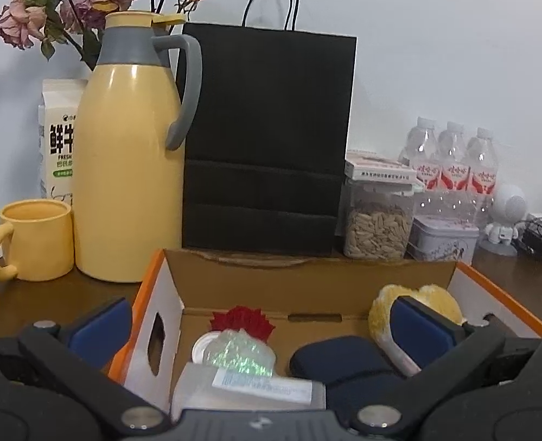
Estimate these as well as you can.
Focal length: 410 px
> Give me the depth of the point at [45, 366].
0.072m.
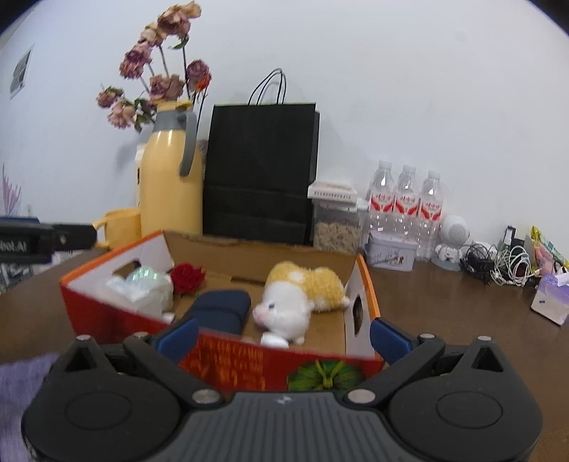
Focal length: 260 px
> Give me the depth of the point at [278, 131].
0.520m.
